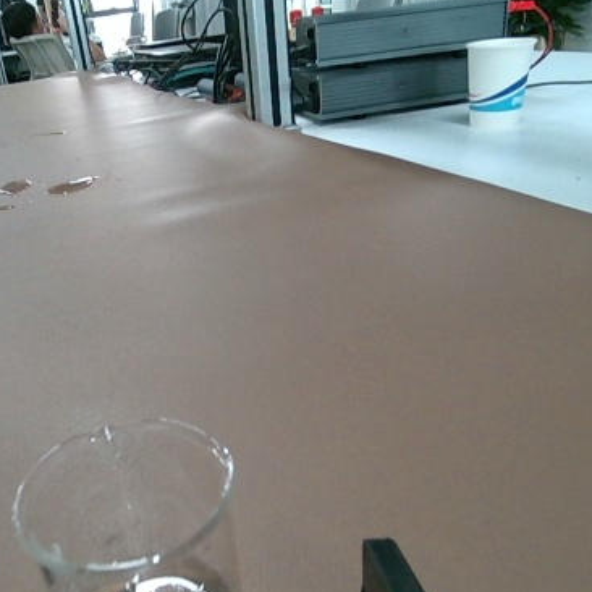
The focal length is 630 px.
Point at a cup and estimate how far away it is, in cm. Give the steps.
Location: (123, 520)
Opposite edges: (43, 573), (235, 558)
Size in pixels = √((235 - 43)² + (573 - 558)²) = 193 px
Physical size ≈ 5.7 cm
Depth = focal length · physical size / size in pixels = 630 · 5.7 / 193 = 18.6 cm
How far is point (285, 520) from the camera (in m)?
0.20
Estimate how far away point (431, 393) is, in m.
0.25
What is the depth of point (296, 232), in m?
0.43
